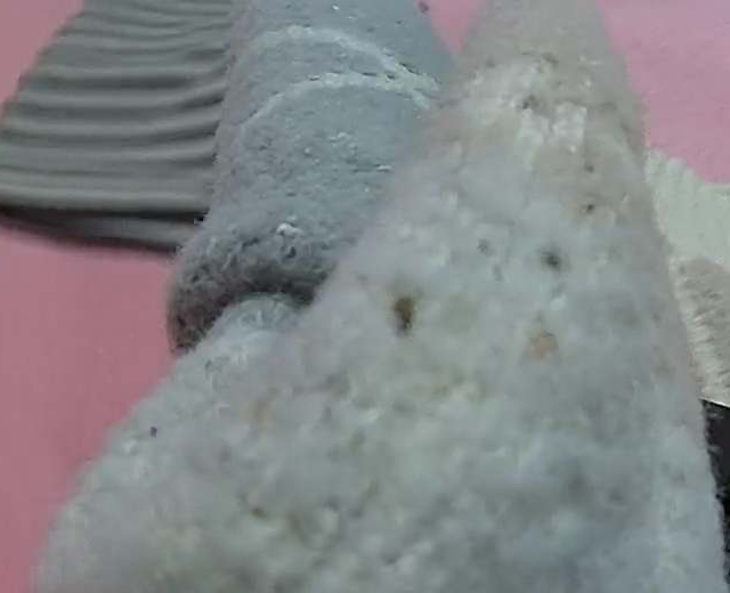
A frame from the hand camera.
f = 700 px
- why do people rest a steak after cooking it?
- resting helps the meat hold onto its juices when you cut it.
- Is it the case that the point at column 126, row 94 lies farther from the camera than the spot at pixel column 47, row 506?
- yep
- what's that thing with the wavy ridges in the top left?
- a ribbed grey piece, maybe fabric
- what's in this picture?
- a close-up of a rough whitish tapered thing with brown specks, next to a grey rough-textured piece and a ribbed grey piece, over a pink background.
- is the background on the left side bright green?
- no, it's pink
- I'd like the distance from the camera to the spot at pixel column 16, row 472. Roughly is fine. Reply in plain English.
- The spot at pixel column 16, row 472 sits 23 cm from the camera.
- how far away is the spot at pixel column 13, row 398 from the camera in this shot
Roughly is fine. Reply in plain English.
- In this image, the depth of the spot at pixel column 13, row 398 is roughly 26 cm.
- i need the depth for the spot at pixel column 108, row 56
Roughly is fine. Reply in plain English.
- From the viewpoint of this photo, the spot at pixel column 108, row 56 is 37 cm away.
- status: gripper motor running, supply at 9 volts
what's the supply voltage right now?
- the supply is at 9 volts.
